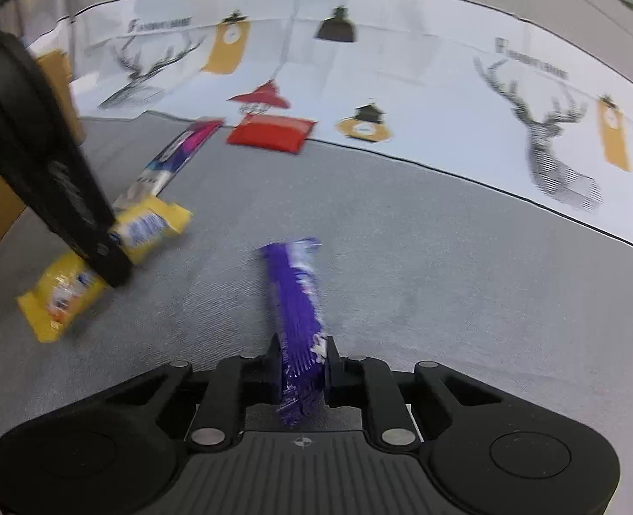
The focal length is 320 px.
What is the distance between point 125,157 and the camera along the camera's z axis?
329 mm

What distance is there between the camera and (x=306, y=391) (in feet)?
0.386

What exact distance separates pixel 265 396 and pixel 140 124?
0.434m

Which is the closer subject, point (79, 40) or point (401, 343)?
point (401, 343)

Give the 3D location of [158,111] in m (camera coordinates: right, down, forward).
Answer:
(-0.227, -0.214, 0.396)

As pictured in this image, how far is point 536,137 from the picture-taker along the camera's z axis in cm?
34.9

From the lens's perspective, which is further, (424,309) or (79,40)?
(79,40)

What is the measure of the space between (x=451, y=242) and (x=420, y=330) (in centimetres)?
10.3

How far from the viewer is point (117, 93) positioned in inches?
17.91

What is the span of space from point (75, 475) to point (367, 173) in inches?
13.35

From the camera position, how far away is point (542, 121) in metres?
0.348

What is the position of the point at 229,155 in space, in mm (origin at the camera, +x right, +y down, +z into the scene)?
(-95, -112, 333)

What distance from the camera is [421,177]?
340 mm

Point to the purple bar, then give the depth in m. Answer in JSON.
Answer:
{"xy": [296, 298], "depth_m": 0.147}

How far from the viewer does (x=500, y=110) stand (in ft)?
1.179

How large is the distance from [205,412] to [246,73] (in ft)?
1.581

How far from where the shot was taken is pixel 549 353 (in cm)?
20.7
